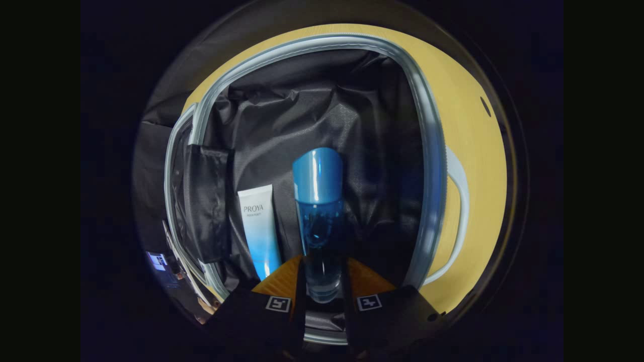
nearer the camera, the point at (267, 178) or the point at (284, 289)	the point at (284, 289)
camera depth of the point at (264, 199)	15.3 centimetres
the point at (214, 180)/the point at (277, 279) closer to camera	the point at (277, 279)
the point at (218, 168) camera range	16.2 centimetres
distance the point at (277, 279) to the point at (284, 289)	1.5 centimetres
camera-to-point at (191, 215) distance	14.5 centimetres
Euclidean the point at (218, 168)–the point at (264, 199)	7.6 centimetres
